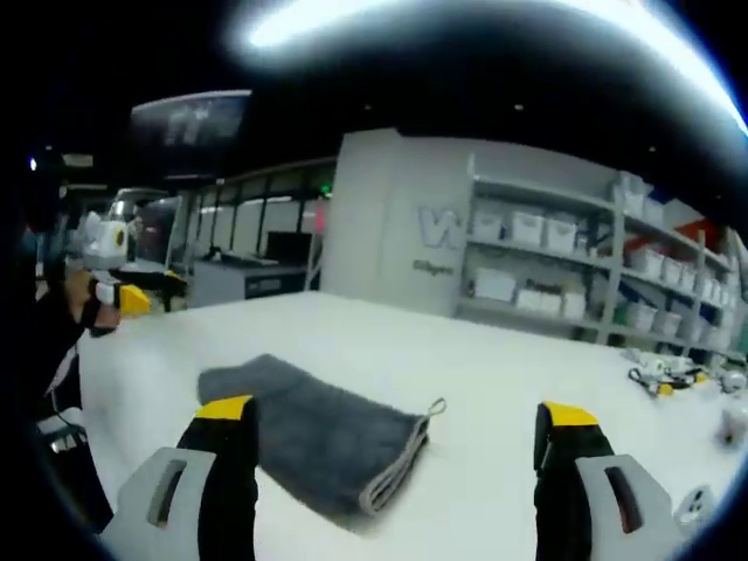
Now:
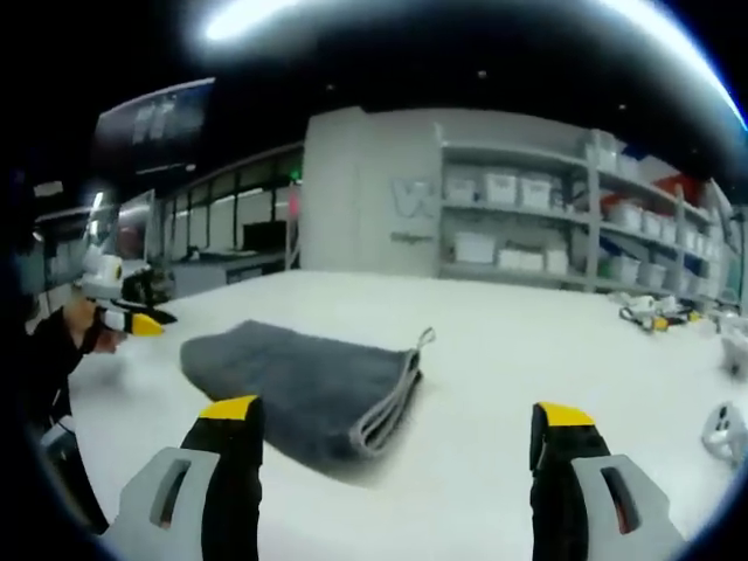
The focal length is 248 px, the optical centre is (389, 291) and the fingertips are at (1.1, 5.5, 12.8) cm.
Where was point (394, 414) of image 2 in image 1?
[398, 476]
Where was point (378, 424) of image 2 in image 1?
[384, 487]
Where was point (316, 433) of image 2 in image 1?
[327, 488]
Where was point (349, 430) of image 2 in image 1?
[359, 495]
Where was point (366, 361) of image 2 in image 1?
[377, 420]
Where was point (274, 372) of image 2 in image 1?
[289, 420]
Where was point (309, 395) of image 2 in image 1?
[322, 450]
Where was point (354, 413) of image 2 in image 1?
[363, 474]
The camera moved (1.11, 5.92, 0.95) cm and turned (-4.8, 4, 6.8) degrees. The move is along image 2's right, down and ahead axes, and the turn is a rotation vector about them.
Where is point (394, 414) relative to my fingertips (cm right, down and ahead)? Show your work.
Same point in image 1: (398, 476)
Lens distortion: too large to triangulate
Depth ≈ 21.7 cm
Right of the camera ≈ 0.5 cm
Down from the camera ≈ 11.8 cm
From the fingertips = (right, down, depth) − fingertips = (0.5, 11.8, 21.7) − (1.1, 5.5, 12.8) = (-0.6, 6.3, 8.9) cm
Would the fingertips close on that exact spot? no
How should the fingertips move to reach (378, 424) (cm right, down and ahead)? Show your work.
Same point in image 1: (384, 487)
Lens distortion: too large to triangulate
Depth ≈ 19.0 cm
Right of the camera ≈ -1.0 cm
Down from the camera ≈ 11.4 cm
From the fingertips = (right, down, depth) − fingertips = (-1.0, 11.4, 19.0) − (1.1, 5.5, 12.8) = (-2.1, 5.9, 6.2) cm
Would the fingertips close on that exact spot? no
